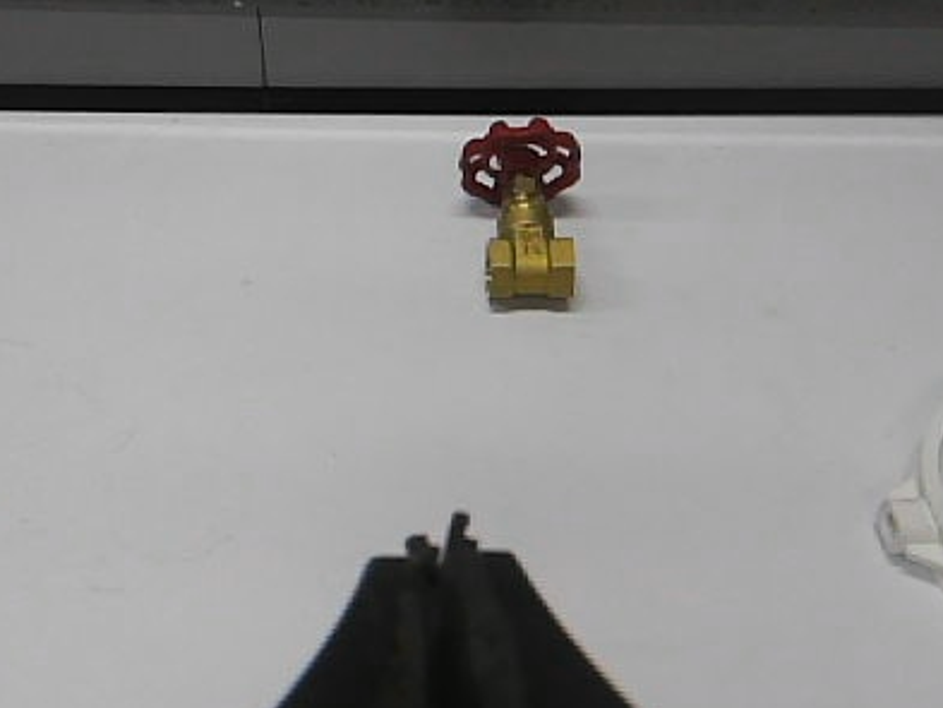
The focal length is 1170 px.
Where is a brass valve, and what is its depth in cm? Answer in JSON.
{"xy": [519, 169], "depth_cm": 49.4}
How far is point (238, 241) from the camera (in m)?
0.50
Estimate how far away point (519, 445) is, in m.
0.43
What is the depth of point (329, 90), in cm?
56.2
